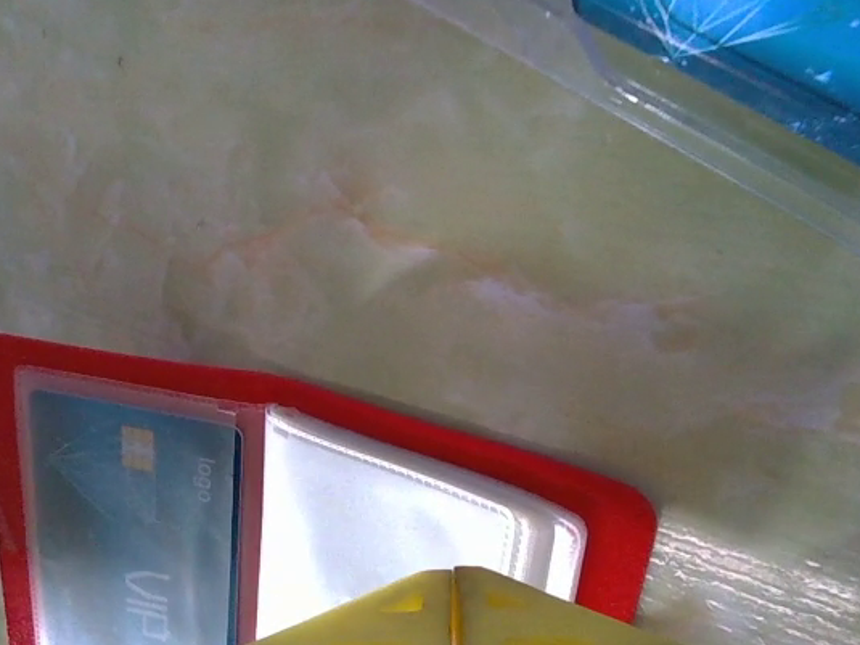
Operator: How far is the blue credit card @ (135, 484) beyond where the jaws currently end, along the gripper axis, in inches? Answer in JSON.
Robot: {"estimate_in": 2.2}
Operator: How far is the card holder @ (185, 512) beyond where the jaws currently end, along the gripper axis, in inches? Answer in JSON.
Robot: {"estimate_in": 2.0}
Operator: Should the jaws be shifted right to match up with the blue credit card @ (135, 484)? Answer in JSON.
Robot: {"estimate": false}
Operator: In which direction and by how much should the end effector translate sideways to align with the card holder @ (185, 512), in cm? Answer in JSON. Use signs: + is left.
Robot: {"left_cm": 6.4}
